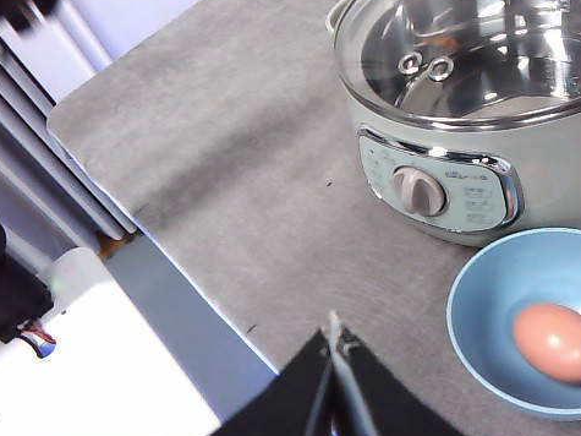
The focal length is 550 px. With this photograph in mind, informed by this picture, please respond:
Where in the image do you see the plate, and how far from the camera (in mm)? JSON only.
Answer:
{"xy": [484, 311], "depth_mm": 357}

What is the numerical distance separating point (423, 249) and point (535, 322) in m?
0.120

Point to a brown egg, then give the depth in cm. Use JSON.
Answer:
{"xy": [560, 342], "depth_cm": 31.5}

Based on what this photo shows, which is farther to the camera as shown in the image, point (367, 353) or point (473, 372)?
point (473, 372)

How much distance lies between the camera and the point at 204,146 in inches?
24.85

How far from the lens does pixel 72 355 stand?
1.648 feet

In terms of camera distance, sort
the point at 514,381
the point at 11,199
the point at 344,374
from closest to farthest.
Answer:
the point at 344,374 → the point at 514,381 → the point at 11,199

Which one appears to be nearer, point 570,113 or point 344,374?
point 344,374

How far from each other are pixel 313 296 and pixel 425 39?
0.228 metres

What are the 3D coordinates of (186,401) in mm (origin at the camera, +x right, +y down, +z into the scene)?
(-80, 142, 434)

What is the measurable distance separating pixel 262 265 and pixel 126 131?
0.322m

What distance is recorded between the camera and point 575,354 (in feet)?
1.012

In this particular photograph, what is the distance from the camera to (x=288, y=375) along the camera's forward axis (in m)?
0.102

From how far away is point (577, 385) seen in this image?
0.319 m

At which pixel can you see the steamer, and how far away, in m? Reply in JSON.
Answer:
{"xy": [570, 187], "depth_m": 0.328}

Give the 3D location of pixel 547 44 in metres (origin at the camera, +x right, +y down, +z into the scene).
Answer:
(0.208, -0.140, 0.438)

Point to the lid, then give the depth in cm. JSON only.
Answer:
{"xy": [509, 42], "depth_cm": 44.7}

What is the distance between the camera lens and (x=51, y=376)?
496 mm

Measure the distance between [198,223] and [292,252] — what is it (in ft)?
0.385

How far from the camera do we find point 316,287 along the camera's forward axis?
0.451 m

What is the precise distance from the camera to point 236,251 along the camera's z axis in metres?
0.510
